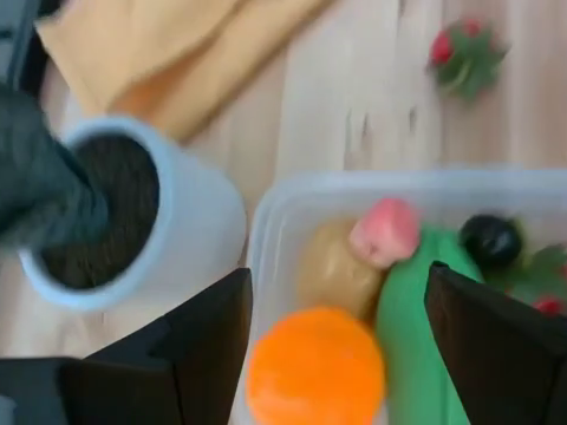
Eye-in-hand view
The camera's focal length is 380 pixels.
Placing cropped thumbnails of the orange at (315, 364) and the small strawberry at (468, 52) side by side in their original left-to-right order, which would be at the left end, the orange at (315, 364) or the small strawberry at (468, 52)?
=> the orange
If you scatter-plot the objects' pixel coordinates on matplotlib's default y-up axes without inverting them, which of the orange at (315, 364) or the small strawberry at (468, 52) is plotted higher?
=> the orange
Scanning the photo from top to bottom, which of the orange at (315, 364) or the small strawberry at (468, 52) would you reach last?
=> the orange
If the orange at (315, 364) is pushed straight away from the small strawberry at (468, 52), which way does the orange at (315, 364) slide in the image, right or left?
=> left
